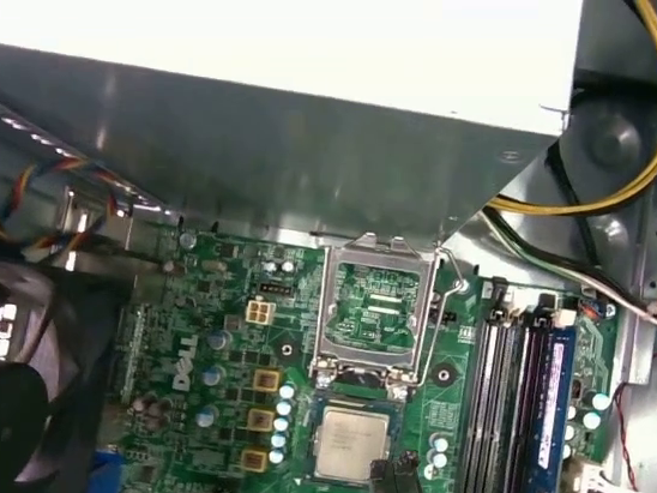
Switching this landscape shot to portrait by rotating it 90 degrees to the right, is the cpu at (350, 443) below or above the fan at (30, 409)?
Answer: Below.
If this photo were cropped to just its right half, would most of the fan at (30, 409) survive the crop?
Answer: No.
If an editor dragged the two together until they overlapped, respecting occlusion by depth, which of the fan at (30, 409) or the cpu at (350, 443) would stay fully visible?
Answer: The fan.
